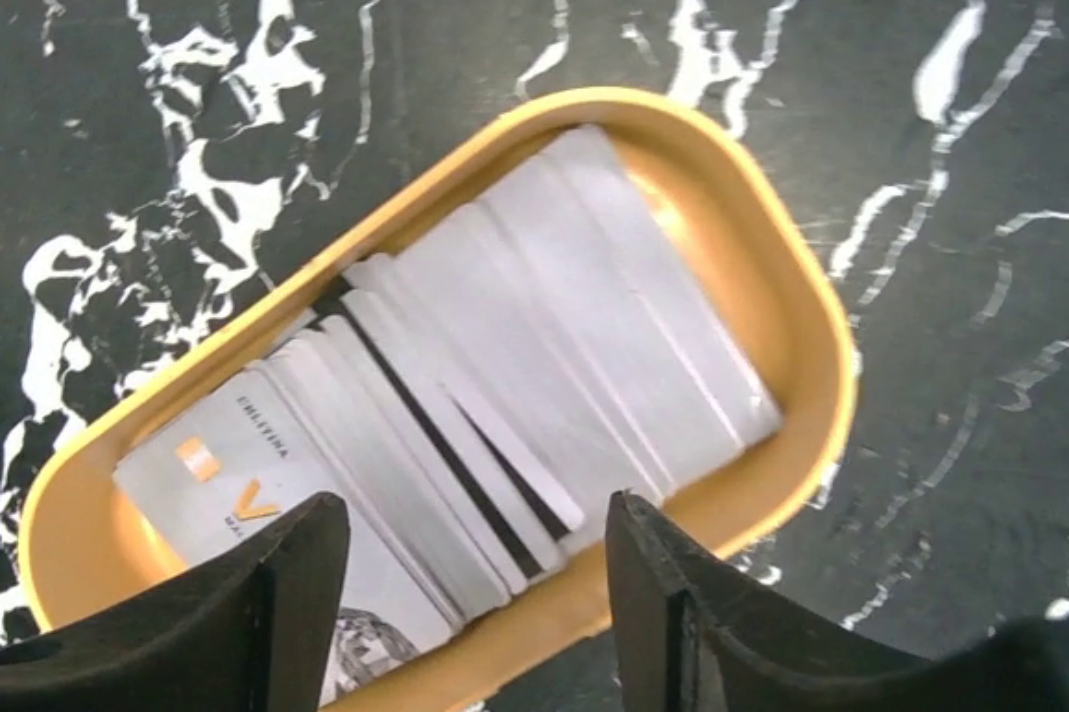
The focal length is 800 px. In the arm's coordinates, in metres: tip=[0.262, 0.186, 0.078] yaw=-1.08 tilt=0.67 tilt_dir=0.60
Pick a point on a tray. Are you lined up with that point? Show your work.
Tray: pixel (95, 556)
Spot straight below the gripper: (493, 445)
Error right in the image ≈ -0.102 m
Error up in the image ≈ -0.029 m
Image right, in the arm's axes = (cos(yaw), sin(yaw)) = (cos(-1.08), sin(-1.08)) = (0.471, -0.882)
Image up, in the arm's axes = (-sin(yaw), cos(yaw)) = (0.882, 0.471)
Move = error right * image right + error up * image up = -0.102 * (0.471, -0.882) + (-0.029) * (0.882, 0.471) = (-0.074, 0.076) m
Target = tip + move = (0.262, 0.186) + (-0.074, 0.076) = (0.188, 0.262) m
Distance to move = sqrt((-0.074)^2 + 0.076^2) = 0.106 m
Lined up (within 0.02 m)? 0.106 >= 0.02, so no
